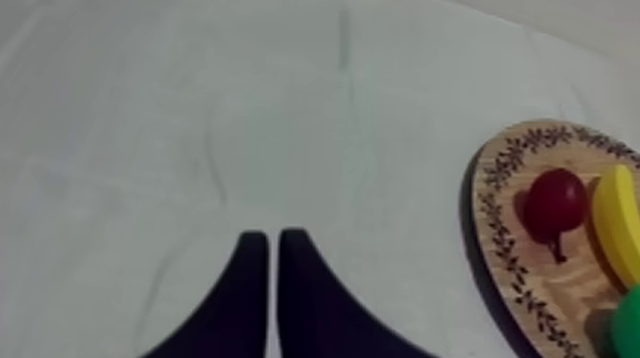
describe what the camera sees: Two dark gripper fingers point over a pale, creased surface, with a round wooden board on the right holding a dark red item, a yellow banana-like item and part of a green one.
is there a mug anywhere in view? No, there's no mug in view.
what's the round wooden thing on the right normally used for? Serving or holding food
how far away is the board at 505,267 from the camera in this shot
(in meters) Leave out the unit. 0.369
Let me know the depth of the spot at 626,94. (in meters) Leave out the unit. 0.632
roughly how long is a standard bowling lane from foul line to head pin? It's about 18.3 metres, or 60 feet.
